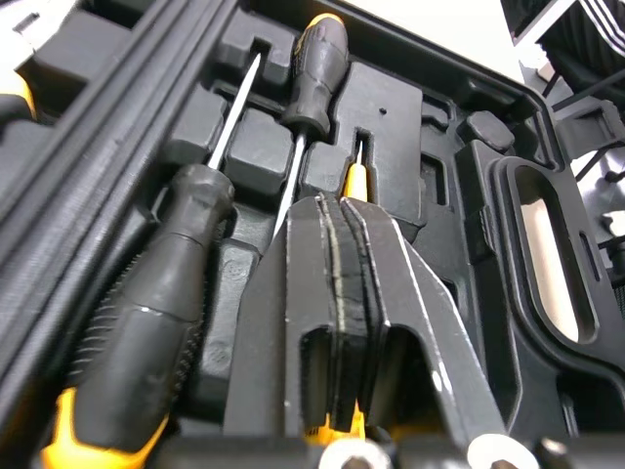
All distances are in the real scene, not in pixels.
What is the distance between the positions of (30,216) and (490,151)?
0.180 m

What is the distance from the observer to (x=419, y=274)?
6.5 cm

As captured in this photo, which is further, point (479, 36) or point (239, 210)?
point (479, 36)

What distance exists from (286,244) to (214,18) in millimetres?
133

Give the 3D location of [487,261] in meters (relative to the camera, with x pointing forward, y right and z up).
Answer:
(0.146, 0.067, -0.010)

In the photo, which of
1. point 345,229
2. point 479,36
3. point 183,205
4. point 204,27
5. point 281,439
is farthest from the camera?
point 479,36

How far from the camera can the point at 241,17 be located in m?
0.168

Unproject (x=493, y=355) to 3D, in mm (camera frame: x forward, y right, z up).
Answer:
(131, 62, -41)

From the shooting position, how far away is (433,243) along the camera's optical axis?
0.148 m

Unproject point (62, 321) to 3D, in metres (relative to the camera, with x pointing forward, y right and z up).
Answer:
(0.083, -0.055, -0.019)

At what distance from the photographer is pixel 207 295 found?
10.0 cm

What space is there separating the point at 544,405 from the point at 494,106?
0.152 m

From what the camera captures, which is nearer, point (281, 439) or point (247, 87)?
point (281, 439)

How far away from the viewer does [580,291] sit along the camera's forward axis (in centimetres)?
14.8

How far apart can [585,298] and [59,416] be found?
17.0 cm

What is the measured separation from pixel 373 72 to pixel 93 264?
0.148 metres

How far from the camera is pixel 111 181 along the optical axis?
101 millimetres

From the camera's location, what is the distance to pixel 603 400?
0.419ft

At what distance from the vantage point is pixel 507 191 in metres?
0.162

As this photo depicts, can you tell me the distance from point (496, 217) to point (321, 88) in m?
0.089

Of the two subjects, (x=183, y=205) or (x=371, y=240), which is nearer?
(x=371, y=240)

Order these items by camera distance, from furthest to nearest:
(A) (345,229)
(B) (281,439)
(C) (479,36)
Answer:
(C) (479,36)
(A) (345,229)
(B) (281,439)

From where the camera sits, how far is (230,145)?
13.2 centimetres
